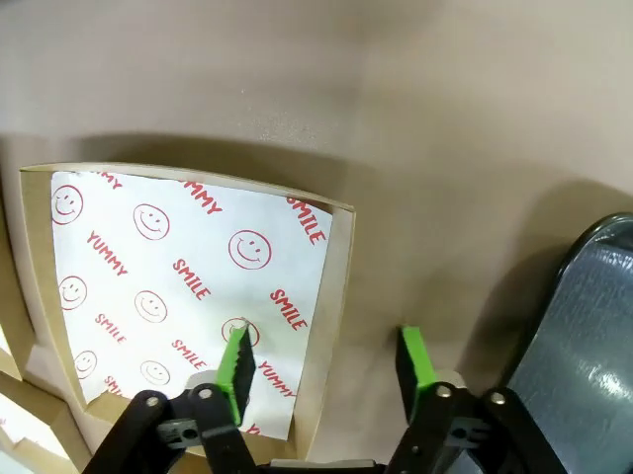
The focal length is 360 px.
Estimate the camera's range to the paper at [169, 257].
[A] 94 cm
[B] 15 cm
[C] 27 cm
[D] 50 cm
B
Kindly provide the distance between the paper at [169, 257] and the spot at [493, 28].
[A] 10 cm
[B] 26 cm
[C] 16 cm
C
Do you think the spot at [134, 423] or the spot at [543, 286] is closer to the camera?
[A] the spot at [134, 423]
[B] the spot at [543, 286]
A
Depth to the spot at [35, 110], please.
[A] 26 cm
[B] 6 cm
[C] 12 cm
C
What is the depth value of the spot at [320, 152]?
[A] 12 cm
[B] 6 cm
A
Estimate the distance that separates the spot at [543, 286] and the spot at [581, 84].
[A] 5 cm
[B] 9 cm
[C] 3 cm
B
How far off is the spot at [40, 55] from whoever took this picture?
[A] 7 cm
[B] 19 cm
[C] 4 cm
[D] 11 cm
D
Is the separation between the spot at [493, 28] and the camera under 7 cm?
[A] No
[B] Yes
A
